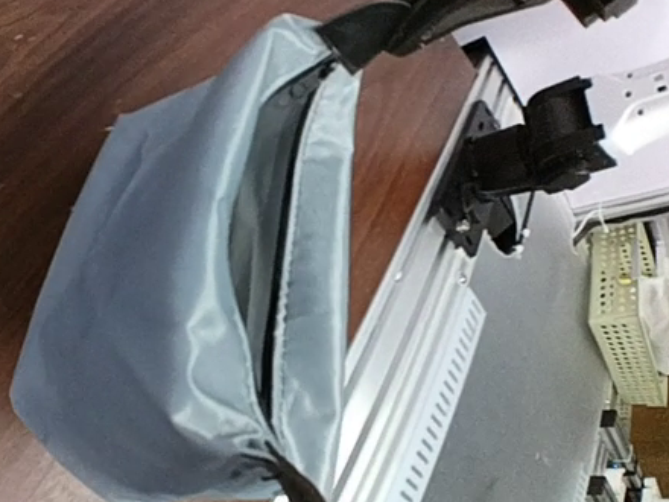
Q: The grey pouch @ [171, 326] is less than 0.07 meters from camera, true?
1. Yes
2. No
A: 2.
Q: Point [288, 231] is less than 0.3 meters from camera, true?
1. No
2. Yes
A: 2.
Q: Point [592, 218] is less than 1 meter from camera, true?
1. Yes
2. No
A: 1.
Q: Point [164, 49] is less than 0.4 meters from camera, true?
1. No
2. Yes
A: 2.
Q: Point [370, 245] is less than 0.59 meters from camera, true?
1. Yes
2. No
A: 1.
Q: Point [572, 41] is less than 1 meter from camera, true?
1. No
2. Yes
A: 2.
